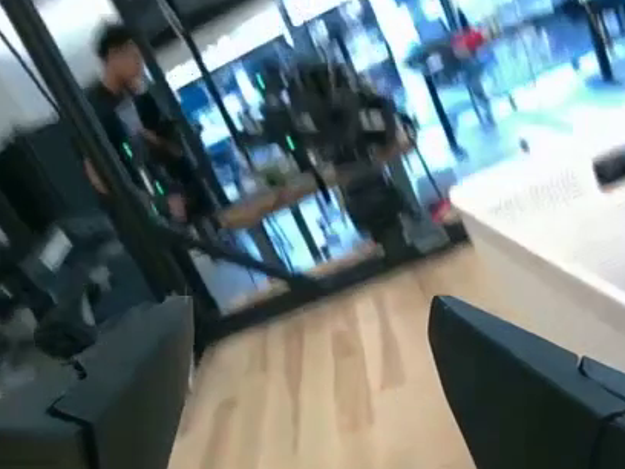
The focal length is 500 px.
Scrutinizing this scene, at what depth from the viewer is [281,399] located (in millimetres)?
621

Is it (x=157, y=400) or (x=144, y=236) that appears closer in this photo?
(x=157, y=400)

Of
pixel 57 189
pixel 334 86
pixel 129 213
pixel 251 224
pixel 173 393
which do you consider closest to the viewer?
pixel 173 393

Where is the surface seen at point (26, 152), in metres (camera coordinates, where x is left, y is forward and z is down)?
(1.904, 3.191, -0.546)

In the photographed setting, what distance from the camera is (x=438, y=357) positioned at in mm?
114

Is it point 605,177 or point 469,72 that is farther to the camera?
point 469,72

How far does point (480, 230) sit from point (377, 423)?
255 mm

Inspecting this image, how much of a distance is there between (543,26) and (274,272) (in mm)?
4381

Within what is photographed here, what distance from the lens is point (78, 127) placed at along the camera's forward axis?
0.72 metres

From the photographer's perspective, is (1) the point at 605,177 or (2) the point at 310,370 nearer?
(1) the point at 605,177

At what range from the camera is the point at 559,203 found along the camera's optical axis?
384 mm

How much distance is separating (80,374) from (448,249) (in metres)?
0.78

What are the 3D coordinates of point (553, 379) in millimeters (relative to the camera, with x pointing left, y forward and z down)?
(-35, 75, 21)

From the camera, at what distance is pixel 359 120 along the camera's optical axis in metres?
0.58

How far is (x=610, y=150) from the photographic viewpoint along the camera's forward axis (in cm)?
37.6

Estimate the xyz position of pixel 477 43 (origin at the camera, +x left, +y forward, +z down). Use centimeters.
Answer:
(-138.7, 434.8, -161.8)

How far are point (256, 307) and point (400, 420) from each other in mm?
414

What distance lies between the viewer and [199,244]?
2.753 ft

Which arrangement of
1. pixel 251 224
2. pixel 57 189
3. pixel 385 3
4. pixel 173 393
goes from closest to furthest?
pixel 173 393, pixel 251 224, pixel 57 189, pixel 385 3

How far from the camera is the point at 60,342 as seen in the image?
2.610 feet

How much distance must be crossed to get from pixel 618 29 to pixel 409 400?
4.84m

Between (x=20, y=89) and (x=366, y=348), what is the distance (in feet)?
14.33

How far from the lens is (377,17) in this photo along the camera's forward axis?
436.6cm
